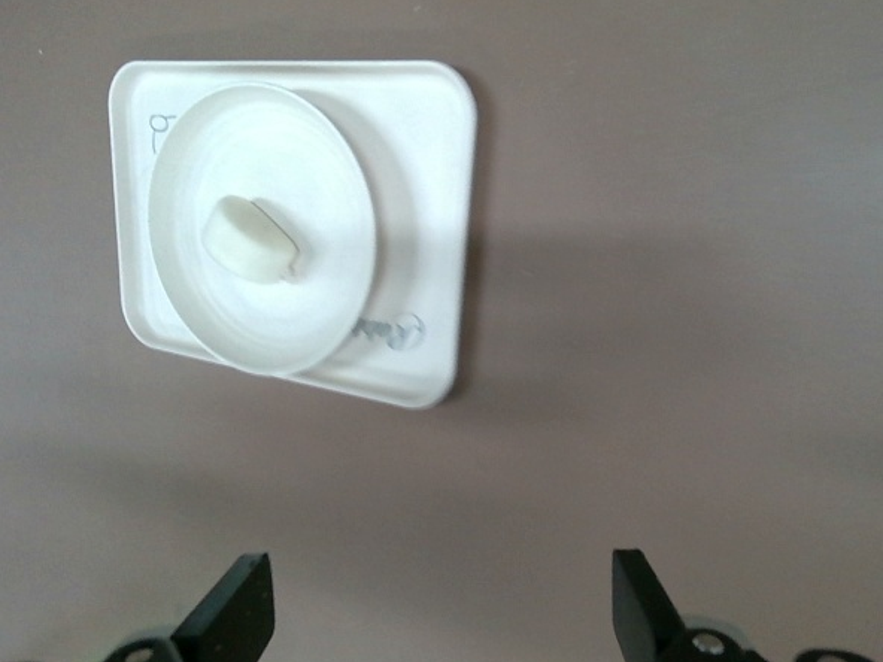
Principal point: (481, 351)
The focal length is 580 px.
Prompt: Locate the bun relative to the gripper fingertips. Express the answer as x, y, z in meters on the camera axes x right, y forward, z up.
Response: [-0.142, 0.233, 0.139]

